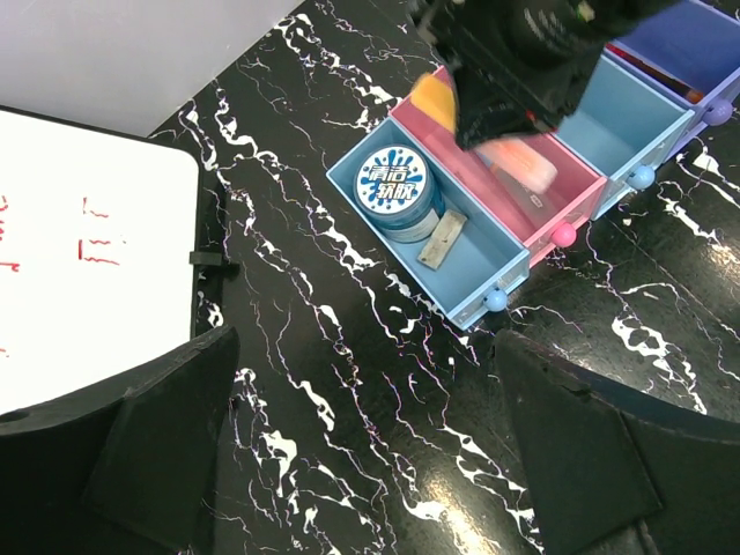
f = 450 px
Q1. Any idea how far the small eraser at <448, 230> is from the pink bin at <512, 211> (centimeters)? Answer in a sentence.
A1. The 3D distance between the small eraser at <448, 230> and the pink bin at <512, 211> comes to 6.1 cm.

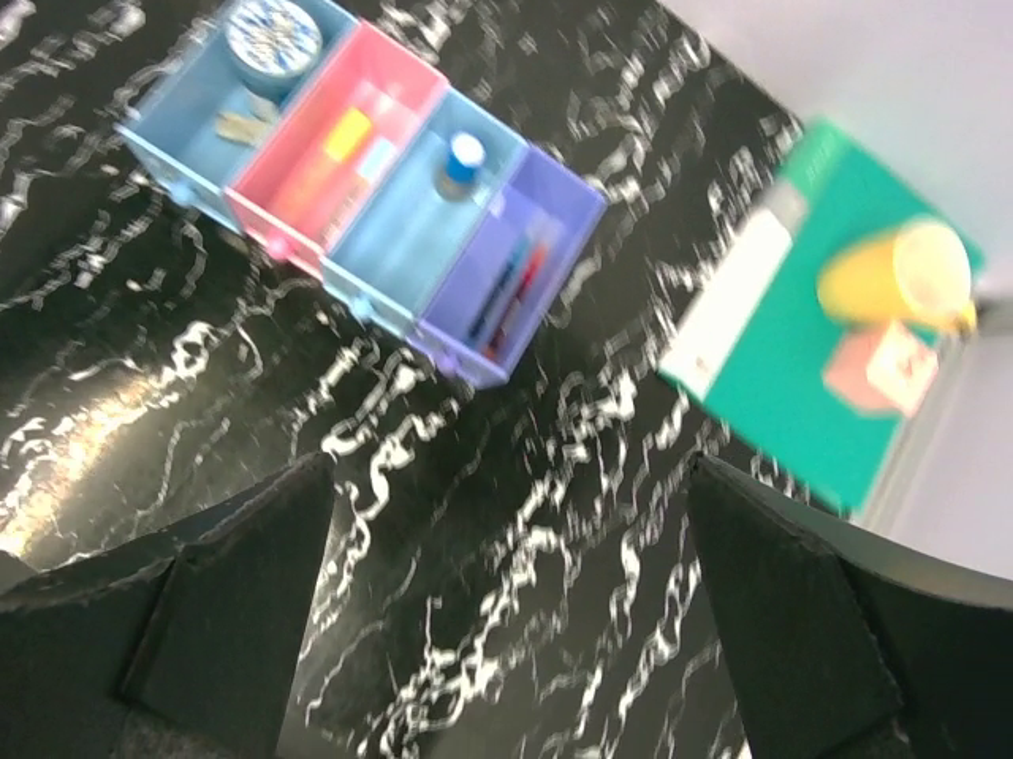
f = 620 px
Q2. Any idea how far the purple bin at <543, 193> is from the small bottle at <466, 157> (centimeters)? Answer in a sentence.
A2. The 3D distance between the purple bin at <543, 193> and the small bottle at <466, 157> comes to 7.9 cm.

